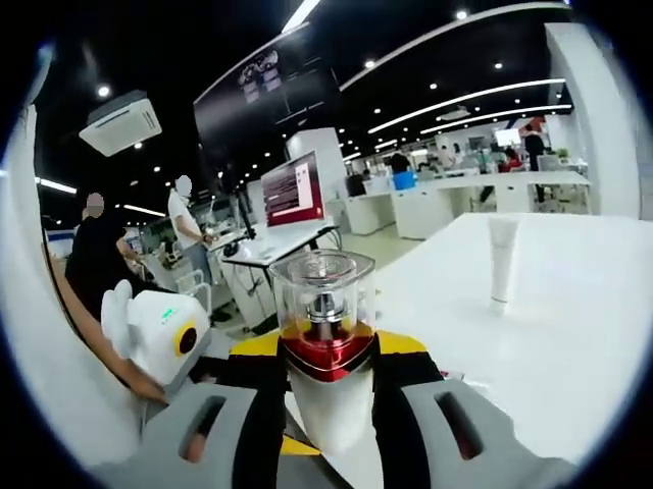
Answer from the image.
### Give me the depth of the point at (404, 77). Give it in metres. Leave out the unit.
2.91

### Depth reading at the point at (173, 212) in metres? Leave out the unit.
1.85

### With the point at (261, 354) as zero, what's the depth of the point at (419, 124) in metres? Leave out the unit.
4.79

### What's the depth of the point at (409, 287) in this frame in metres? Leave out the unit.
0.52

### What's the distance from my viewpoint to the point at (244, 312) in metres? Leave out the unit.
1.76

### From where this photo was taken, how far away is the point at (438, 275) in metres? Leave out the unit.
0.53

